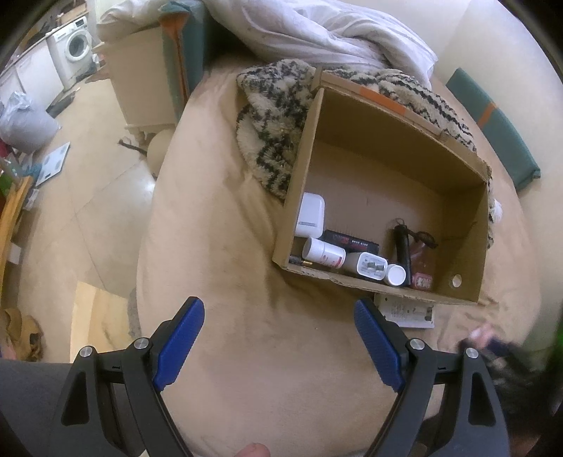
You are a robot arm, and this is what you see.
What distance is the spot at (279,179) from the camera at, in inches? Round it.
Its depth is about 11 inches.
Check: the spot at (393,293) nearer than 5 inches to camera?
No.
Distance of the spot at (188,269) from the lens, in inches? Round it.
9 inches.
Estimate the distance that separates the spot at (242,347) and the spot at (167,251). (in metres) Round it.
That's roughly 0.14 metres.
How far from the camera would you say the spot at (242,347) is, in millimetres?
The spot at (242,347) sits about 215 millimetres away.
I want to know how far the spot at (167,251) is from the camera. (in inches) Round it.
I'd estimate 9 inches.
